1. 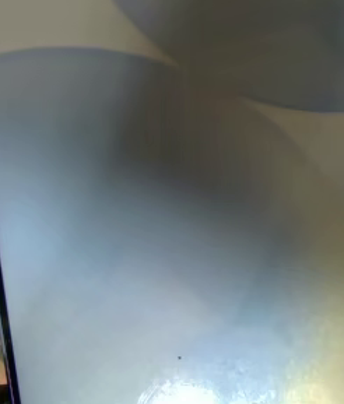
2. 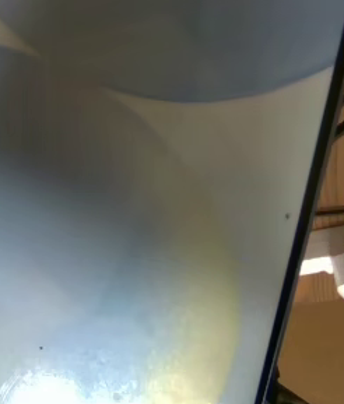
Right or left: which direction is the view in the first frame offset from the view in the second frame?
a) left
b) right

a

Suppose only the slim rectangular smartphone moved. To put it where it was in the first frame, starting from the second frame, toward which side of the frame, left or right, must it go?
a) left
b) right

b

